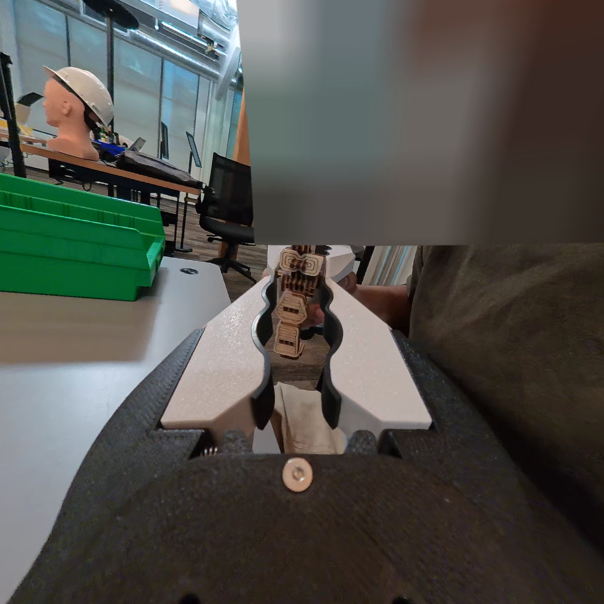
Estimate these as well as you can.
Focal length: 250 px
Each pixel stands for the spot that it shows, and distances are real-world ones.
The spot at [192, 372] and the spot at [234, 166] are two hundred sixty-four centimetres apart.
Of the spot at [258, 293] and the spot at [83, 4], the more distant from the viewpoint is the spot at [83, 4].
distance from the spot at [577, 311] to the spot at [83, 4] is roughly seven hundred two centimetres
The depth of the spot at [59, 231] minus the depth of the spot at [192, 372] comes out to twenty centimetres.
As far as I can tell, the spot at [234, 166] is two hundred thirty-two centimetres from the camera.
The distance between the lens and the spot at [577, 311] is fifteen centimetres.
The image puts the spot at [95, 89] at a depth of one hundred nineteen centimetres.
